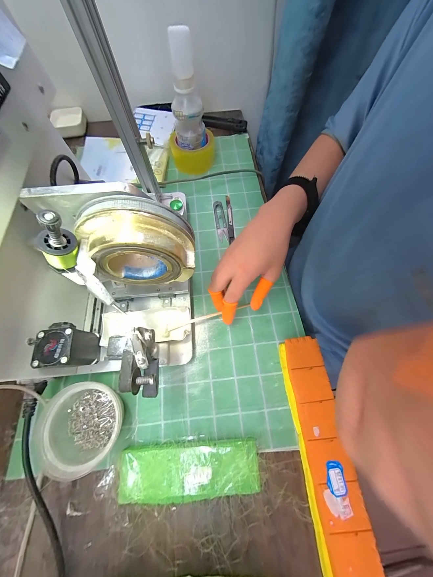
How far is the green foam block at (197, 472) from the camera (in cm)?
25.2
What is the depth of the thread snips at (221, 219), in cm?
40.8
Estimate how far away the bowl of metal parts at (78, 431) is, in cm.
25.8
